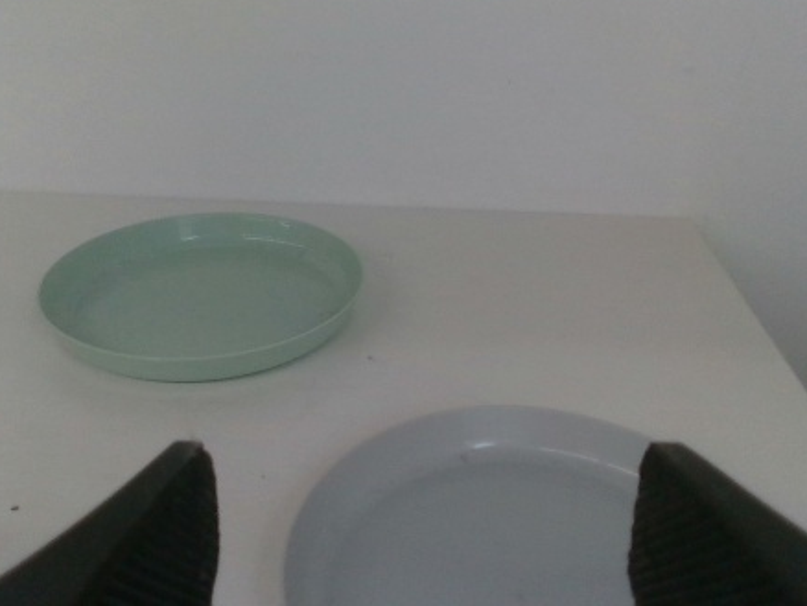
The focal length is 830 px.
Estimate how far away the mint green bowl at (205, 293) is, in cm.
47.0
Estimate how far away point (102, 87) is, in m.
0.61
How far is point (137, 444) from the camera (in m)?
0.39
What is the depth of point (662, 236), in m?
0.60
